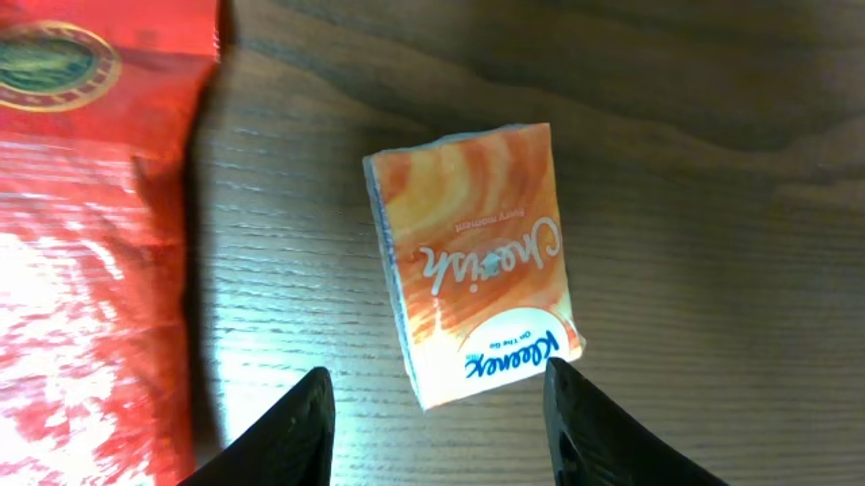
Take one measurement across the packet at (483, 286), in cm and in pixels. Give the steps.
Actual size ≈ 7.4 cm
Edges: (454, 137), (503, 384)
Size in the image = sqrt((503 - 454)^2 + (384 - 137)^2) = 252 px
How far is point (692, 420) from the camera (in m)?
0.181
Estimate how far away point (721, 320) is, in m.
0.175
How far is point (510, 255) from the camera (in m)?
0.124
